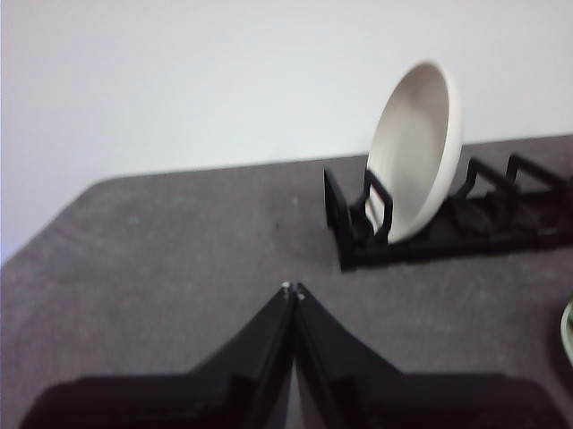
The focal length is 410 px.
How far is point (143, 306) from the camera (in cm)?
40.8
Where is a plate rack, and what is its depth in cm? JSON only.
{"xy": [448, 222], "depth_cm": 50.1}
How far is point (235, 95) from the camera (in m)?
0.73
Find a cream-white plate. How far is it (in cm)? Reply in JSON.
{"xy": [414, 148], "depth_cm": 46.5}
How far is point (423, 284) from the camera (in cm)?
40.5
